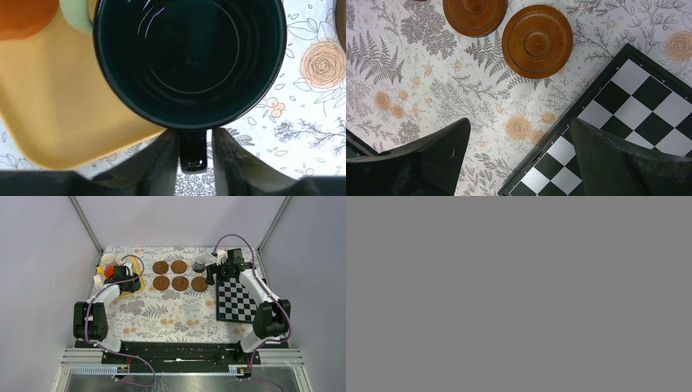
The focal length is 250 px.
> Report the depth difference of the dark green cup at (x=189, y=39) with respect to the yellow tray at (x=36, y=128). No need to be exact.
Around -0.08 m, I think.
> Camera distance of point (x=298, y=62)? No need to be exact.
Point (x=298, y=62) sits about 0.20 m away.
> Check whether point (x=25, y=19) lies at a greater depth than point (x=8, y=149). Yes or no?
no
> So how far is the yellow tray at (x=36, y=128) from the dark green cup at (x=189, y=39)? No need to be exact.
~0.16 m
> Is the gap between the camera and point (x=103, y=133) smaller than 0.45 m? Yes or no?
yes
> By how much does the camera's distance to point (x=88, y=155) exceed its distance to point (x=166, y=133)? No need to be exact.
by 0.09 m
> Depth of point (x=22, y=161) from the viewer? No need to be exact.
Around 0.23 m.
